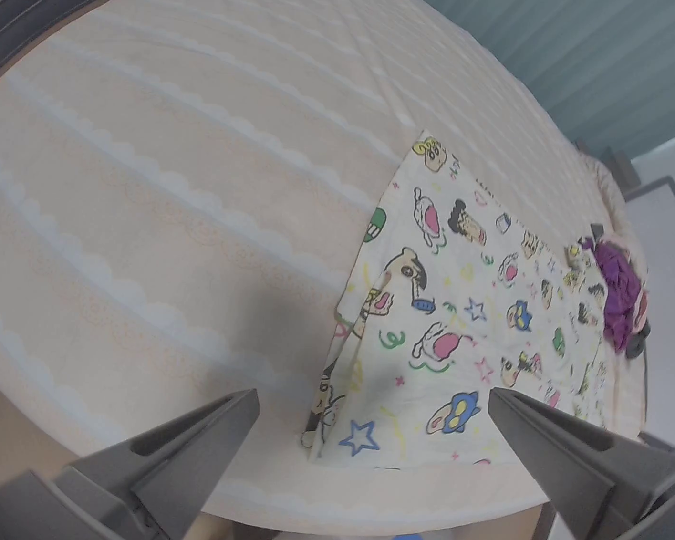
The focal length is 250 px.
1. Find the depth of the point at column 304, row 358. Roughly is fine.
155 millimetres
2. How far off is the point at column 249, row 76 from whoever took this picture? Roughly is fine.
212 millimetres
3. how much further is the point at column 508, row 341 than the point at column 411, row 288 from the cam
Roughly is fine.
33 millimetres
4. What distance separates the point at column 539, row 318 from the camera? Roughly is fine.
262 millimetres
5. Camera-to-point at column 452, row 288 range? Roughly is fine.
212 millimetres
